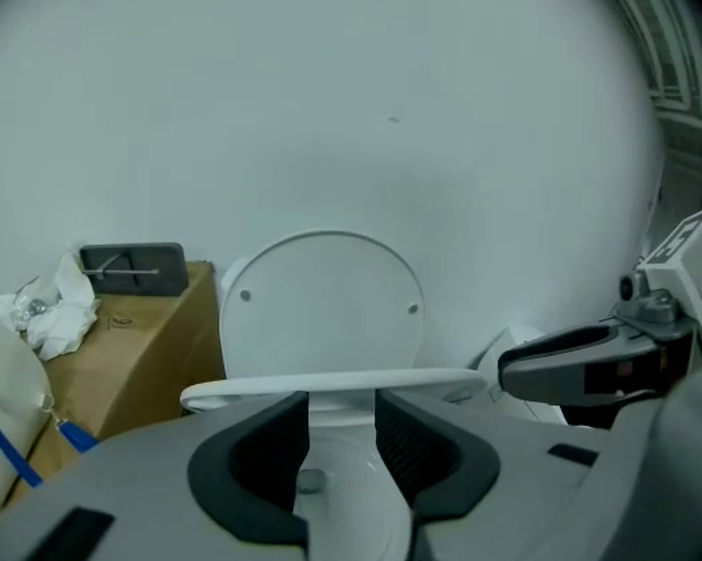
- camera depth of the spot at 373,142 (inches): 16.7
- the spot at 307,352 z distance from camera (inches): 13.9
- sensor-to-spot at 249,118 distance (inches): 14.0
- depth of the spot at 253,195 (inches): 17.1
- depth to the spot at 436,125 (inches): 16.5
